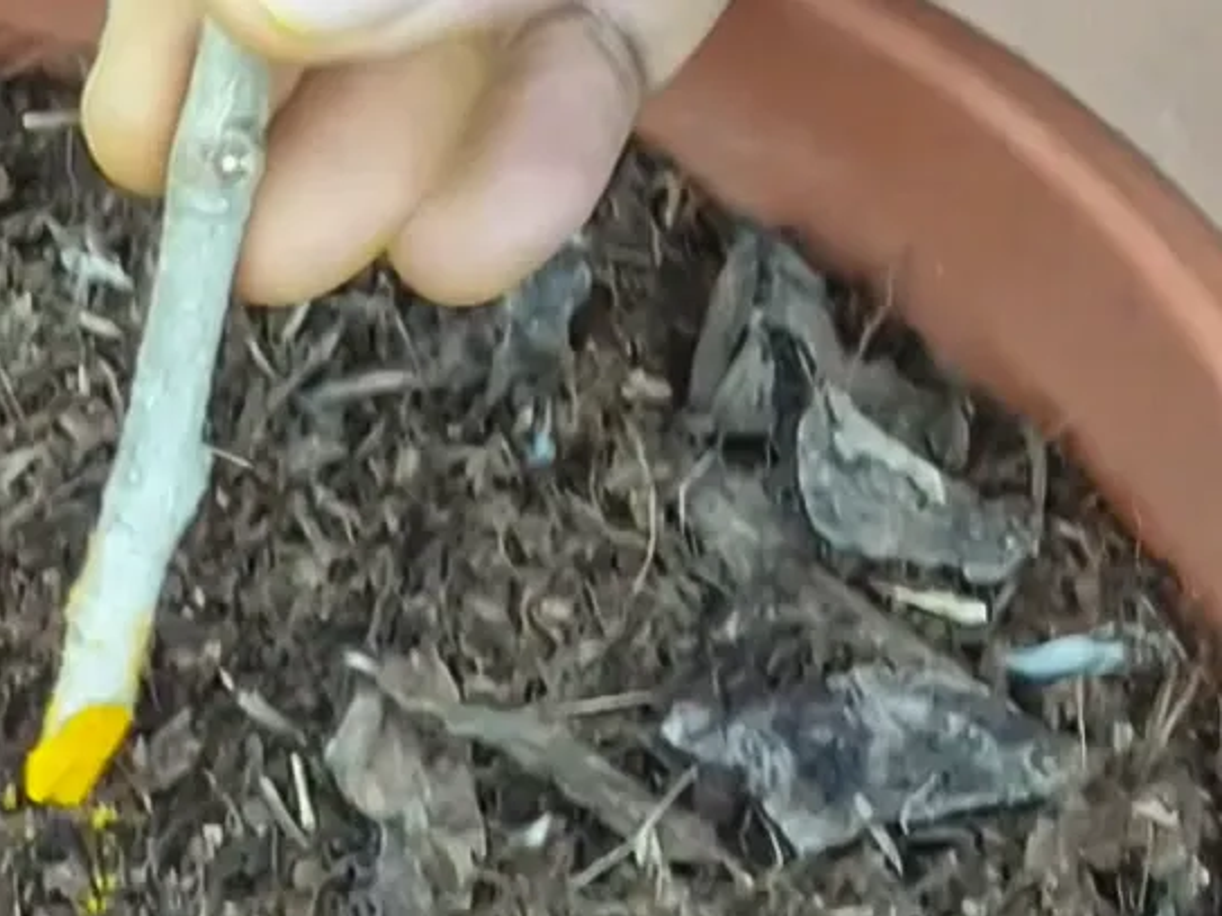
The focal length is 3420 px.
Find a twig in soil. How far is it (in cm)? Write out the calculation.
Pixel: (156, 430)
Edge pixels: (68, 802), (244, 52)
Size in pixels = √((244 - 68)² + (802 - 52)²) = 770 px
Real size ≈ 7.6 cm
Distance = focal length · real size / size in pixels = 3420 · 7.6 / 770 = 33.8 cm
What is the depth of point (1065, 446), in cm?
39.1
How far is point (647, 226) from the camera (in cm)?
41.0
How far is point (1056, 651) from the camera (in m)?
0.38
